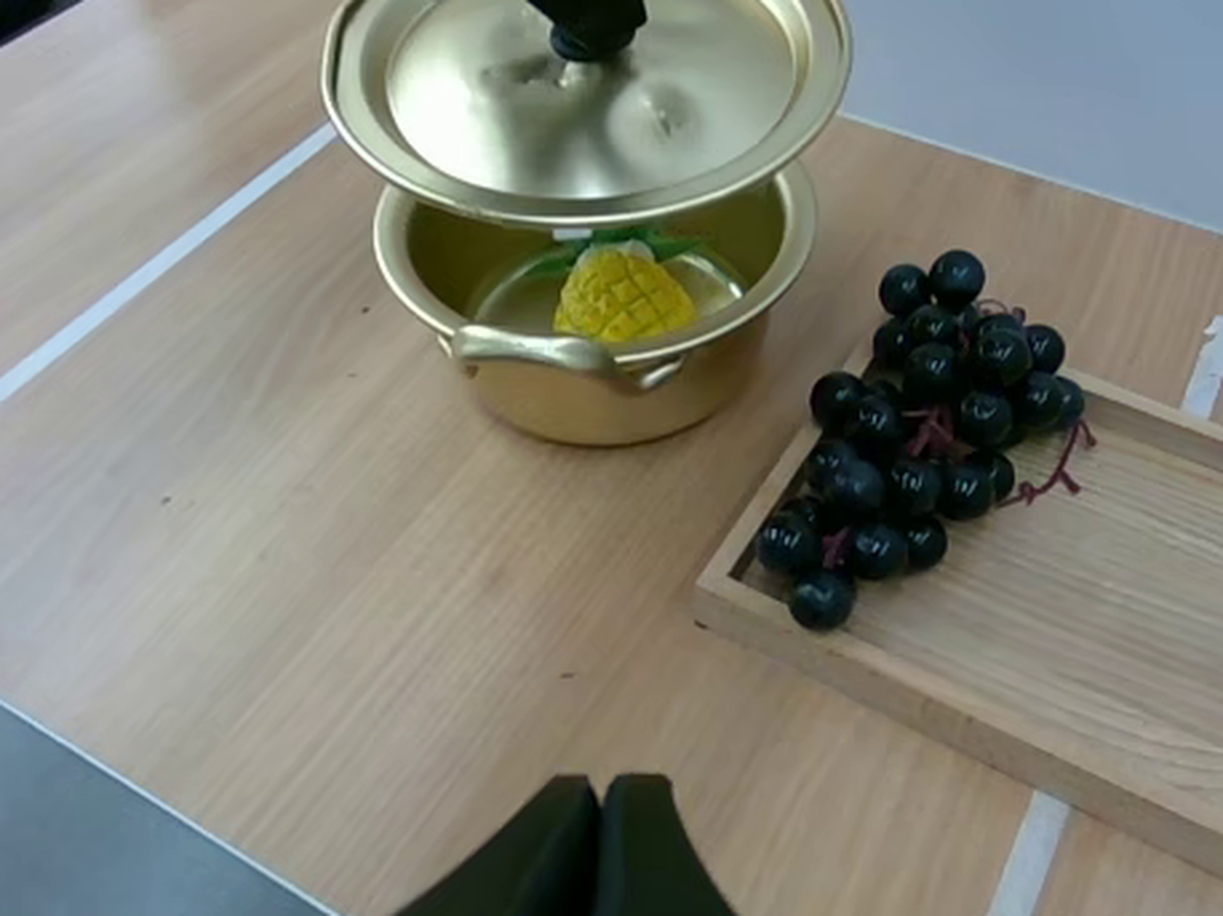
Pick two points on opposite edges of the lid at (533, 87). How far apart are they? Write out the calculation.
True size ≈ 16.7 cm
Endpoints: (346, 136), (842, 8)
Size in pixels = √((842 - 346)² + (136 - 8)²) = 512 px
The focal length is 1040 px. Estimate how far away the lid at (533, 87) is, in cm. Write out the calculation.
Distance = focal length × true size / size in pixels = 1040 × 16.7 / 512 = 33.9 cm
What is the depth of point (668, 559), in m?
0.38
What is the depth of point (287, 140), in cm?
53.4
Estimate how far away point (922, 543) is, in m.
0.35
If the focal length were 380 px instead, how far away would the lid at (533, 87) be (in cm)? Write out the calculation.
Distance = focal length × true size / size in pixels = 380 × 16.7 / 512 = 12.4 cm
